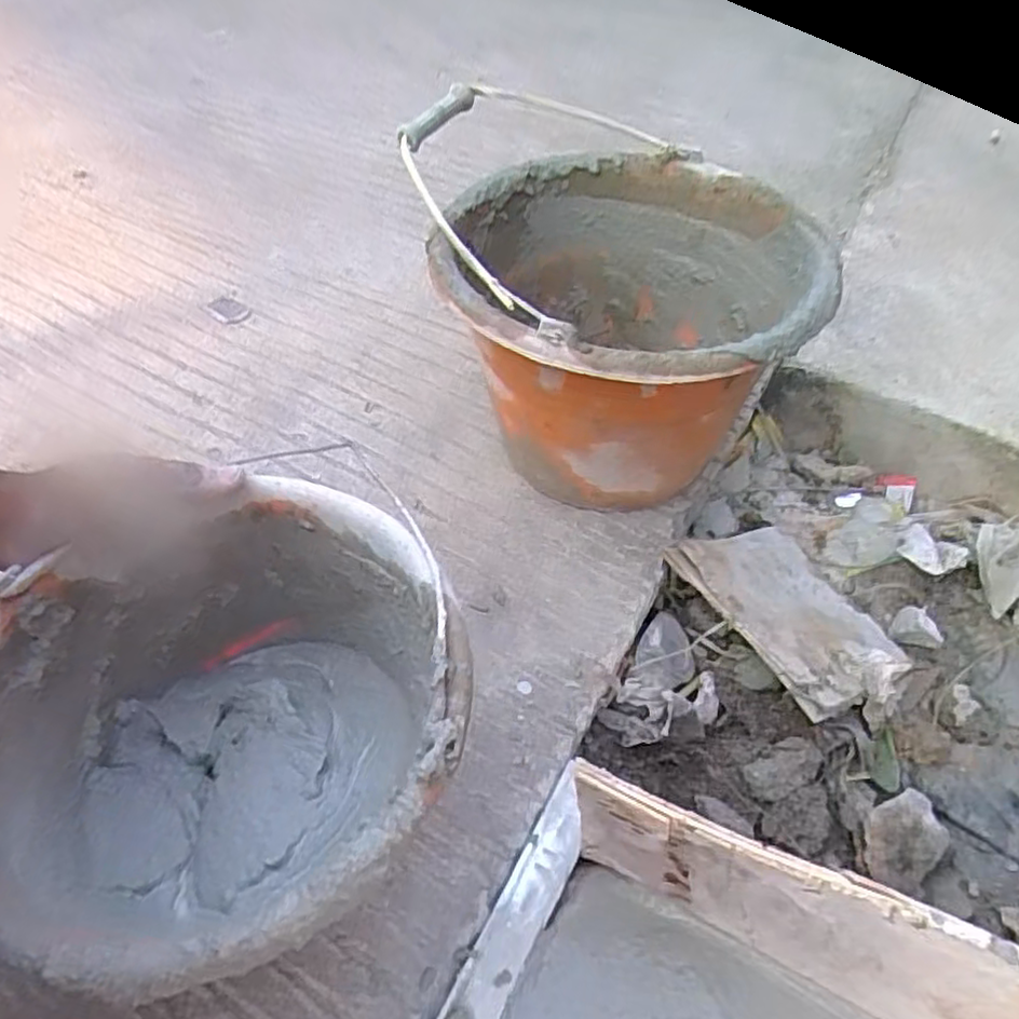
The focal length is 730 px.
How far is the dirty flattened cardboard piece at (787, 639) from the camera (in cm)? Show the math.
Edge pixels: (694, 538), (874, 728)
True size ≈ 20.9 cm
Size in the image = √((874 - 694)² + (728 - 538)²) = 262 px
Distance from the camera = focal length × true size / size in the image = 730 × 20.9 / 262 = 58.2 cm
